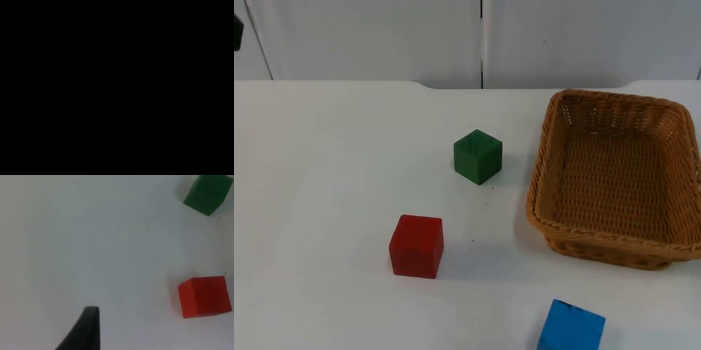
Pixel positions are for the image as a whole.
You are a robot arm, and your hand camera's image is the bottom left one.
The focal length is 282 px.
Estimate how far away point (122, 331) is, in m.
0.401
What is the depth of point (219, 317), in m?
0.425
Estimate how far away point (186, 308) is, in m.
0.406
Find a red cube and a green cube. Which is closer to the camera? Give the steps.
Red cube: pixel (203, 296), depth ~ 38.1 cm
Green cube: pixel (208, 189), depth ~ 44.3 cm
Compare the depths: 38.1 < 44.3
Closer to the camera: red cube
